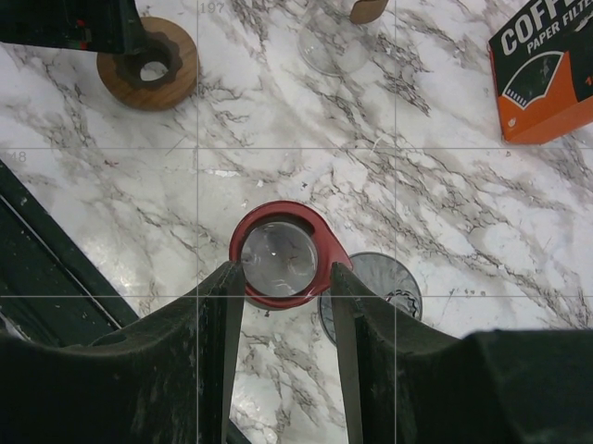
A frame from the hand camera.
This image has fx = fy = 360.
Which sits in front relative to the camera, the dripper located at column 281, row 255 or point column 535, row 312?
The dripper located at column 281, row 255
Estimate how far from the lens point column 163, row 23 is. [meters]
0.37 metres
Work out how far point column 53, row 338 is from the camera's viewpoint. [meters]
0.34 metres
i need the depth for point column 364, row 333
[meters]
0.08 metres
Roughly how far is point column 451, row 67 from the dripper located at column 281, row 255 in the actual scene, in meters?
0.34 metres
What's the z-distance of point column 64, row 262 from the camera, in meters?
0.35 metres
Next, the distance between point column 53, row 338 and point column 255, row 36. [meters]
0.38 metres
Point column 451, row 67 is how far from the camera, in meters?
0.43 metres
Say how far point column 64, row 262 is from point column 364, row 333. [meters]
0.37 metres
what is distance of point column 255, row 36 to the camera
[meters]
0.41 metres
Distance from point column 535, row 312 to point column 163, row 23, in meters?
0.50 metres
